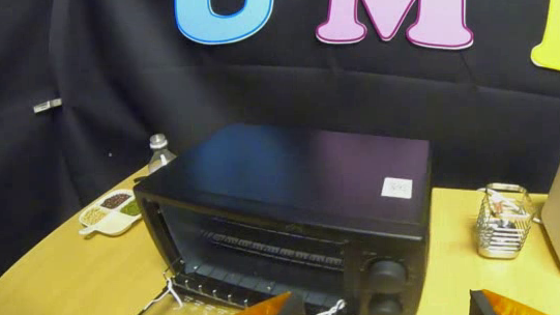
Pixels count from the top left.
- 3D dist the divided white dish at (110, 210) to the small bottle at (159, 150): 23.6 cm
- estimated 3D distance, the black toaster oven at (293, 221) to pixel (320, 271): 17.2 cm
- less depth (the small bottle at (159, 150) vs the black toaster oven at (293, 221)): the black toaster oven
